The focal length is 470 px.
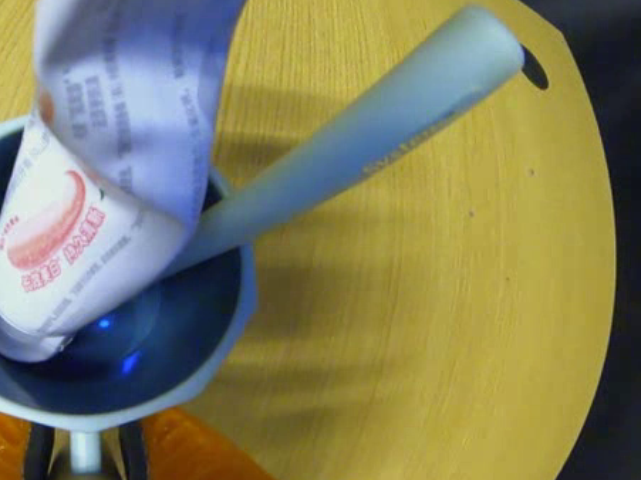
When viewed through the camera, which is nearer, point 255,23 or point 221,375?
point 221,375

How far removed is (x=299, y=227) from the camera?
21.5cm

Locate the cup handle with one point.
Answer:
(85, 450)

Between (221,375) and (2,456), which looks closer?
(2,456)

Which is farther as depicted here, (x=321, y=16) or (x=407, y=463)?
(x=321, y=16)

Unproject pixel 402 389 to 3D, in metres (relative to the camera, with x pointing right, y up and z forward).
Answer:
(0.052, -0.086, 0.230)

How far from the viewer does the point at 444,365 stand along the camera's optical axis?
0.810 feet

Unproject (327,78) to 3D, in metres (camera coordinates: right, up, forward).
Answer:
(0.011, 0.100, 0.249)

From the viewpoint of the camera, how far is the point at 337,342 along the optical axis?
8.45 inches

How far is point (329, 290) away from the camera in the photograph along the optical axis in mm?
217

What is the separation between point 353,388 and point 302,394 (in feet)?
0.093

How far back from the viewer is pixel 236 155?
210mm

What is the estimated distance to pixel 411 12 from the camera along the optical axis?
0.315 m

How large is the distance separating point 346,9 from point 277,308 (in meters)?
0.222

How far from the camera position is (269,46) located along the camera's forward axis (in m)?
0.237

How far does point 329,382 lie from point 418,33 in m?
0.267

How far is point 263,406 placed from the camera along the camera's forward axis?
192 mm

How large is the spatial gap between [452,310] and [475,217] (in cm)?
6.5
